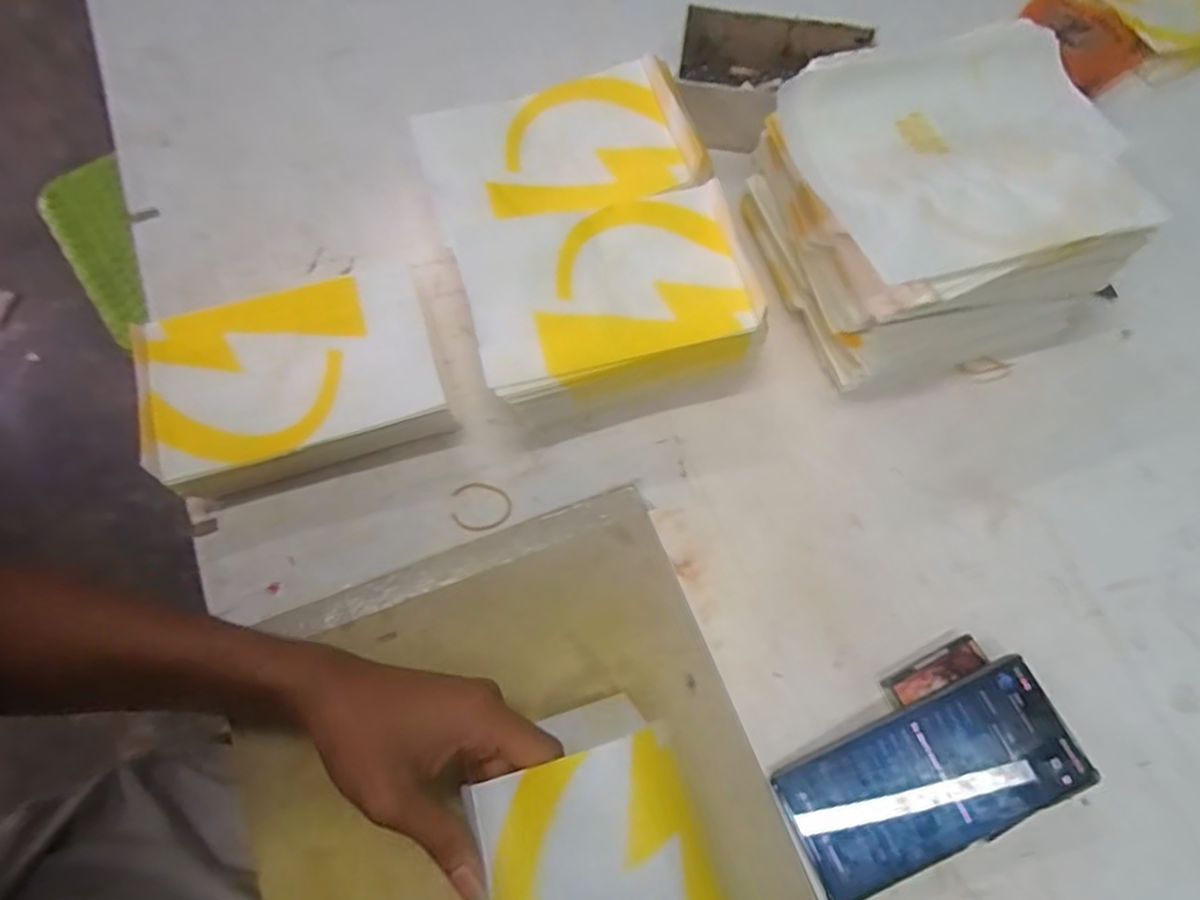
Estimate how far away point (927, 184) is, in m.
0.431
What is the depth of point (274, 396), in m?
0.439
